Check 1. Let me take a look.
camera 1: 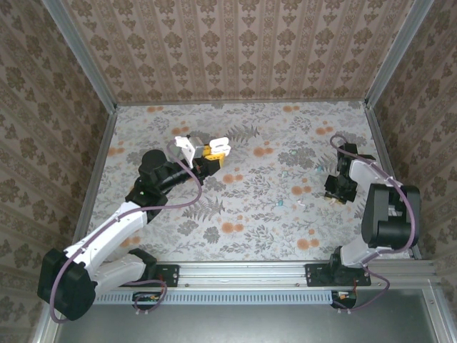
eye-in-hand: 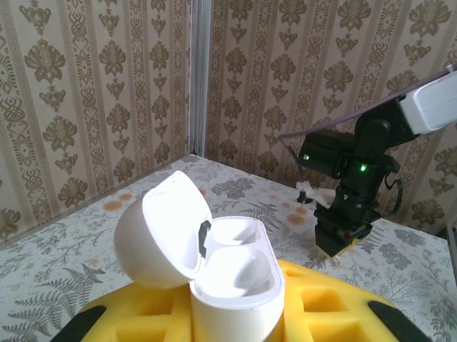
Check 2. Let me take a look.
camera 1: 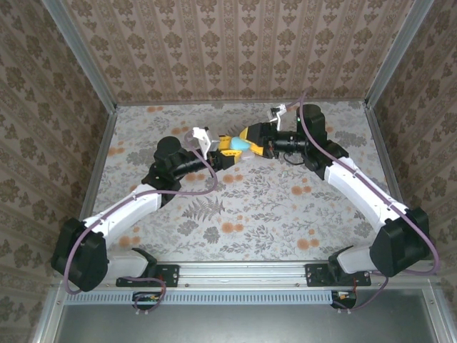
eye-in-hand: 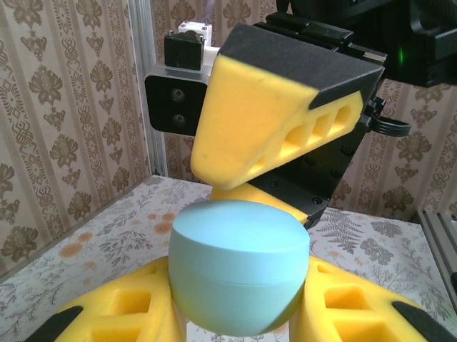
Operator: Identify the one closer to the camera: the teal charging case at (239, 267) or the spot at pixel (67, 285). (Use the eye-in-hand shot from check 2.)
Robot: The teal charging case at (239, 267)
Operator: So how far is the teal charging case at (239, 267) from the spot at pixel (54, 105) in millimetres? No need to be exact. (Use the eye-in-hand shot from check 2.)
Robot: 624 millimetres
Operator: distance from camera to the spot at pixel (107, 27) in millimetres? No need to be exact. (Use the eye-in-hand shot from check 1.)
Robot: 567 millimetres
